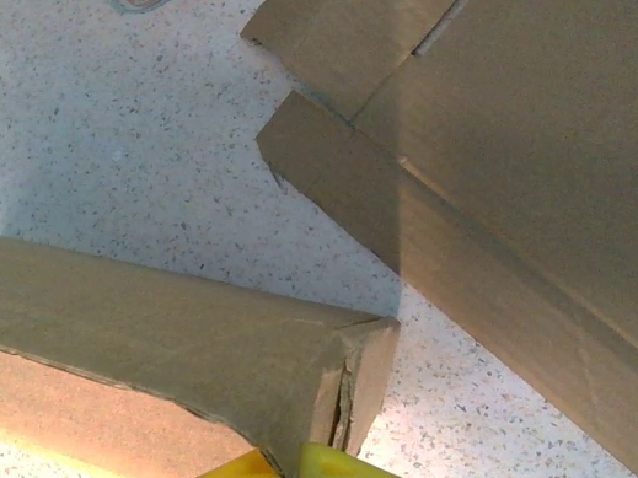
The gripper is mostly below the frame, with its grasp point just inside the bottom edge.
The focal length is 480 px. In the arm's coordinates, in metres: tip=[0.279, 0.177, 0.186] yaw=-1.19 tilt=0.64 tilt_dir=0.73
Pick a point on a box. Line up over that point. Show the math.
Box: at (489, 138)
Going straight down, the gripper lands at: (377, 397)
Error right in the picture ~ 0.065 m
Error up in the picture ~ 0.139 m
Picture right, in the arm's axes = (cos(yaw), sin(yaw)) = (cos(-1.19), sin(-1.19)) = (0.372, -0.928)
Picture up, in the arm's axes = (-sin(yaw), cos(yaw)) = (0.928, 0.372)
Move = error right * picture right + error up * picture up = 0.065 * (0.372, -0.928) + 0.139 * (0.928, 0.372) = (0.153, -0.009) m
New position = tip + move = (0.279, 0.177) + (0.153, -0.009) = (0.432, 0.168) m
Distance to move = sqrt(0.153**2 + (-0.009)**2) = 0.153 m
Already lined up (within 0.02 m)? 0.153 >= 0.02, so no
